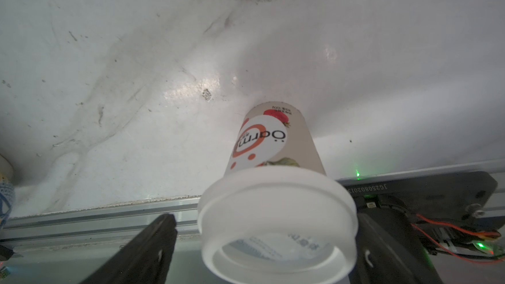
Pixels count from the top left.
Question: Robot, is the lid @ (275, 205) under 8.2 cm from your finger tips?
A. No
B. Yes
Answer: B. Yes

